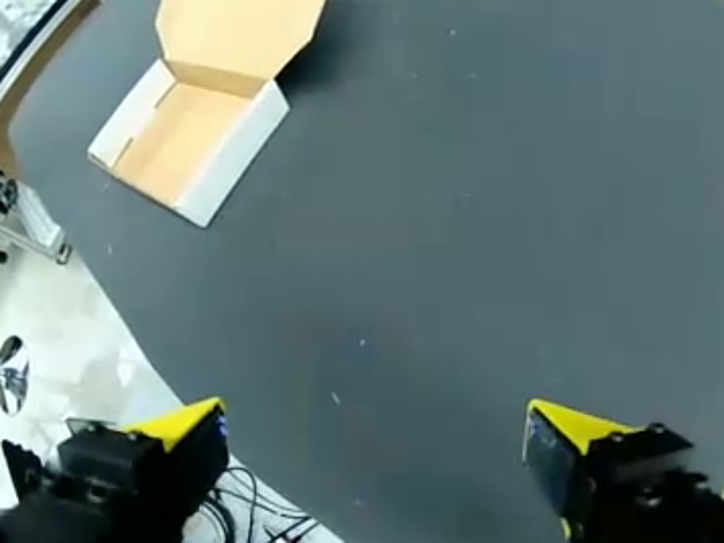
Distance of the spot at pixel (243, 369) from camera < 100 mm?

no

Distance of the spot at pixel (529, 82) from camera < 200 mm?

no

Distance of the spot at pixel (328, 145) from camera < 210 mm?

no

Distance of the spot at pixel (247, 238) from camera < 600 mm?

yes

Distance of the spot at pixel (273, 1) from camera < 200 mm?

no

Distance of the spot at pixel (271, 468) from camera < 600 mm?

yes

